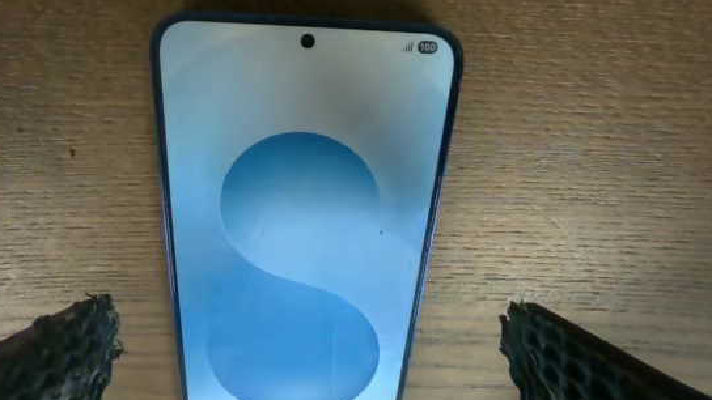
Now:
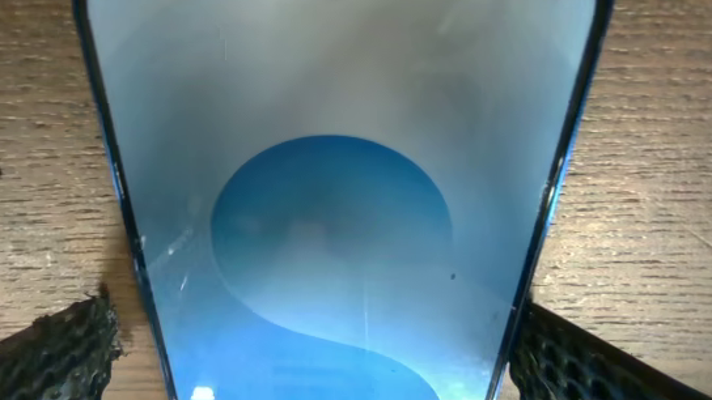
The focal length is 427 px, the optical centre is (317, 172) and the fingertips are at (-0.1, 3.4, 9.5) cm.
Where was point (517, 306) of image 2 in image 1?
[425, 255]
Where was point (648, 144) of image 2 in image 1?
[504, 149]
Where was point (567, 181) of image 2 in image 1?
[457, 171]
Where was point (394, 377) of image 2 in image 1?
[343, 312]
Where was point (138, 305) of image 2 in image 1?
[159, 258]
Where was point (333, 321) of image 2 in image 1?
[301, 267]
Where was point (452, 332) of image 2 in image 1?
[381, 276]
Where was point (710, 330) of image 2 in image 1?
[561, 285]
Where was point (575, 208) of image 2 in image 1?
[464, 191]
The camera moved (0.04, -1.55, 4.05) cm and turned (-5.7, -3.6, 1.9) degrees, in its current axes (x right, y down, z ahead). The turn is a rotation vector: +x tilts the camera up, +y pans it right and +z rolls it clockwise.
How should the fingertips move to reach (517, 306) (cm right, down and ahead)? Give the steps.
Match in image 1: (425, 255)
Lens distortion: small
Corrected for the turn = (425, 255) rotated by (5.7, 3.6, -1.9) degrees = (454, 209)
Disparity in y = 209 - 306 = -97 px
Pixels from centre = 209 - 172 = 37 px
Depth = (focal length * move down - pixels from centre * move ahead) / disparity = (427 * (-1.55) - 37 * 4.05) / (-97) = (-661.85 - 149.85) / (-97) = -811.7 / (-97) = 8.4 cm
Right of the camera = (x - centre x) * depth / focal length = (517 - 317) * 8.4 / 427 = 3.9 cm
Down from the camera = (y - centre y) * depth / focal length = (306 - 172) * 8.4 / 427 = 2.6 cm
From the fingertips = (right, down, depth) - fingertips = (3.9, 2.6, 8.4) - (-0.1, 3.4, 9.5) = (4.0, -0.8, -1.1) cm
If I closed now, would that point be between the fingertips? maybe
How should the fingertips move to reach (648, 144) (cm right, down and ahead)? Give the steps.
Match in image 1: (504, 149)
Lens distortion: small
Corrected for the turn = (504, 149) rotated by (5.7, 3.6, -1.9) degrees = (538, 98)
Disparity in x = 538 - 648 = -110 px
Pixels from centre = 538 - 317 = 221 px
Depth = (focal length * move right - pixels from centre * move ahead) / disparity = (427 * 0.04 - 221 * 4.05) / (-110) = (17.08 - 895.05) / (-110) = -877.97 / (-110) = 8.0 cm
Right of the camera = (x - centre x) * depth / focal length = (648 - 317) * 8.0 / 427 = 6.2 cm
Down from the camera = (y - centre y) * depth / focal length = (144 - 172) * 8.0 / 427 = -0.5 cm
From the fingertips = (right, down, depth) - fingertips = (6.2, -0.5, 8.0) - (-0.1, 3.4, 9.5) = (6.3, -3.9, -1.5) cm
If I closed now, would that point be between the fingertips? no
